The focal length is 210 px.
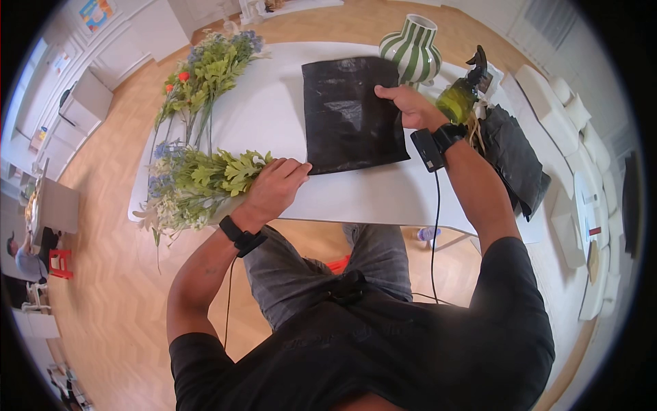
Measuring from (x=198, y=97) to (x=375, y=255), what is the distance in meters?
0.614

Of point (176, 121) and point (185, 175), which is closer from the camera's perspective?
point (185, 175)

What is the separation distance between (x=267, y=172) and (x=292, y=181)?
1.83 inches

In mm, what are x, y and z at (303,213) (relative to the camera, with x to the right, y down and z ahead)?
(-27, 15, 369)

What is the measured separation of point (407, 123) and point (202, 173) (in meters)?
0.382

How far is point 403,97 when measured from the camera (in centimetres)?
31.3

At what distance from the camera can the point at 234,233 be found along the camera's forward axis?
0.320 metres

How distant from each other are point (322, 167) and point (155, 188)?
31.7 centimetres

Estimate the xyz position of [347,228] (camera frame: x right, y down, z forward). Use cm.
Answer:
(14.8, 11.7, 107.3)

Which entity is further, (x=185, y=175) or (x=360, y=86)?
(x=360, y=86)

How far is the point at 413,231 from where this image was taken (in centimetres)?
106.5

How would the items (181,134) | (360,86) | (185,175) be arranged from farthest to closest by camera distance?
(181,134) → (360,86) → (185,175)

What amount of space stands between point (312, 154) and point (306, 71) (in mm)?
205

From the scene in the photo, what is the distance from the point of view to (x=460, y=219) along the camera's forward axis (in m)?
0.384

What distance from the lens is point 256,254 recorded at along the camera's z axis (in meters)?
0.558

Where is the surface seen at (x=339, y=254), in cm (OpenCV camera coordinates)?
(10.9, 26.0, 109.0)

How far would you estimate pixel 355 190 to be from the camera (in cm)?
39.6

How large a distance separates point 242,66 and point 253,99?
0.374ft

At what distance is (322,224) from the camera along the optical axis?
1123mm

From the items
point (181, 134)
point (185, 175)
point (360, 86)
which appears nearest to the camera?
point (185, 175)

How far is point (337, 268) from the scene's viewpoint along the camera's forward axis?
0.909 m

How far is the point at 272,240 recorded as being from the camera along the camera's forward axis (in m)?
0.597
